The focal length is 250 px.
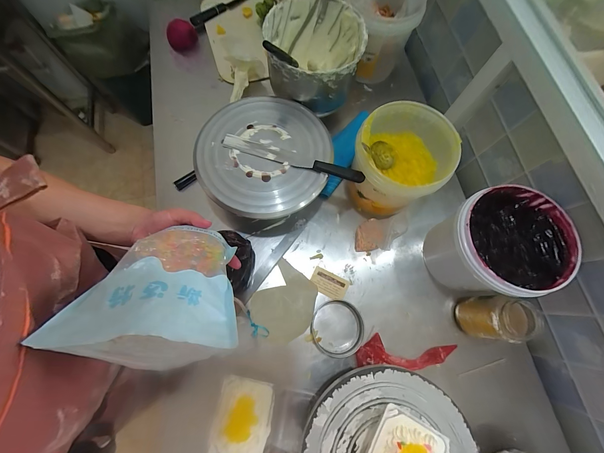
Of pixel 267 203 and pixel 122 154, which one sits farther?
pixel 122 154

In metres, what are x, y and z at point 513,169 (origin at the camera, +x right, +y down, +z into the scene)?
(0.473, -0.128, 0.569)

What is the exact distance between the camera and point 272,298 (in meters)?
0.557

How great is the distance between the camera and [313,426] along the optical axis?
0.425m

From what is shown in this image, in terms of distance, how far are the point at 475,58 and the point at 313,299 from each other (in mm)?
650

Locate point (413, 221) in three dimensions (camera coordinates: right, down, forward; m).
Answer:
(0.296, -0.014, 0.674)

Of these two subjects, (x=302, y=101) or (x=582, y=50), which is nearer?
(x=302, y=101)

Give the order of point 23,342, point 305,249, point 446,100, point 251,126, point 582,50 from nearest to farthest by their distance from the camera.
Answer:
point 23,342
point 251,126
point 305,249
point 446,100
point 582,50

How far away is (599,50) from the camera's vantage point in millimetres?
1298

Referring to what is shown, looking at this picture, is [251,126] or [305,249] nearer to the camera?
[251,126]

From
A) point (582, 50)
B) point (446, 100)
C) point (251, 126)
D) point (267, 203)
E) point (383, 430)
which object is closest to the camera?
point (383, 430)

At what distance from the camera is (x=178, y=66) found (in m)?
0.943

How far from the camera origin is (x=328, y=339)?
0.573 metres

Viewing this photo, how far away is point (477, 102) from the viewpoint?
0.615m

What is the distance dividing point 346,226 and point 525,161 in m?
0.401

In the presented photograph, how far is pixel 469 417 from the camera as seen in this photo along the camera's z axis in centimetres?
54.4

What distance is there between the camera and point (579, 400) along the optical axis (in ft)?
1.731

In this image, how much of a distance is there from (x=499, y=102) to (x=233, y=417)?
85.7 cm

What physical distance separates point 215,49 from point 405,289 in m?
0.990

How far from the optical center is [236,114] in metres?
0.581

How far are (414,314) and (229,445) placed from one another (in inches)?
18.22

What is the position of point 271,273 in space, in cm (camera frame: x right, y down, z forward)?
(-7.3, 11.3, 61.6)

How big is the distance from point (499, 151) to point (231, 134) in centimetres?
62.5
